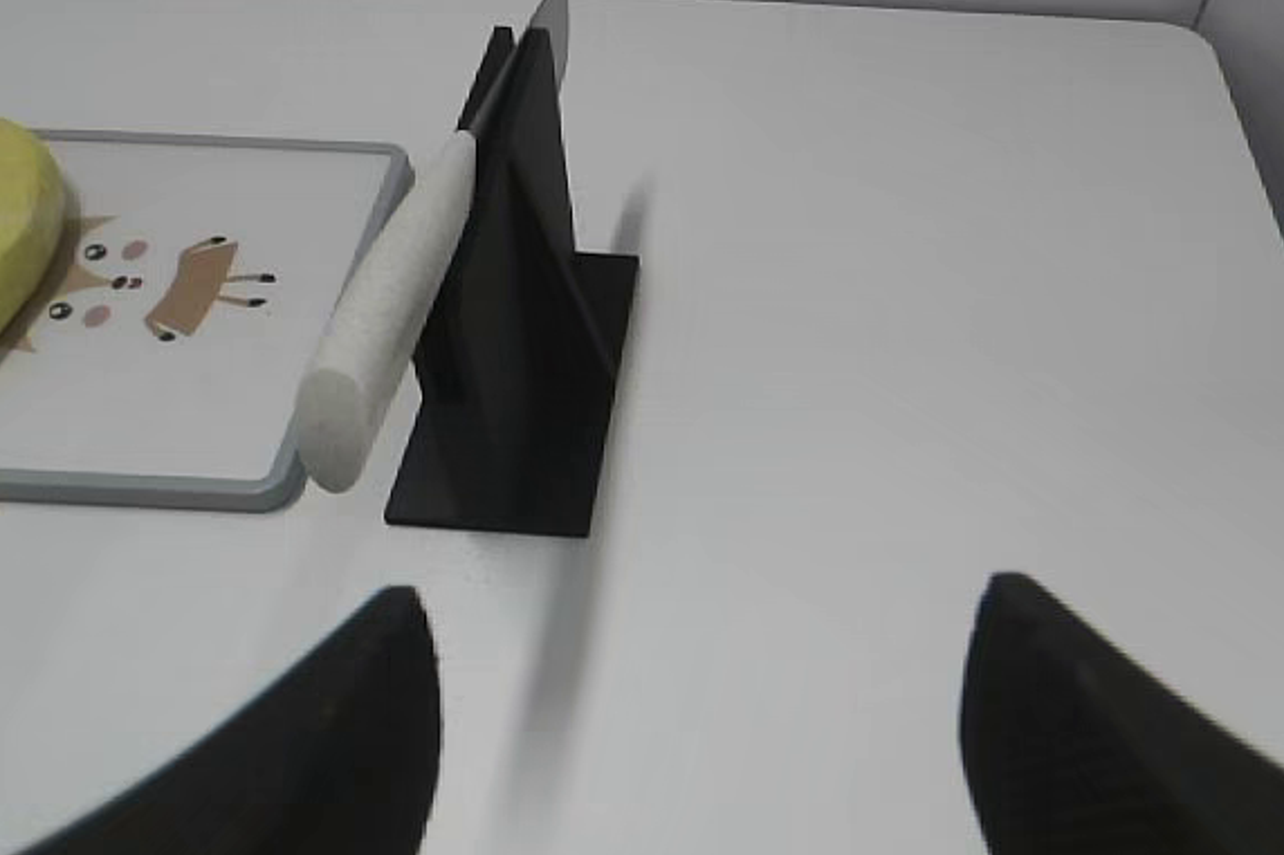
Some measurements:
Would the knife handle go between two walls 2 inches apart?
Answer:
yes
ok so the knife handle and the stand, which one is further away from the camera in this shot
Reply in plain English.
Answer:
The stand, by depth.
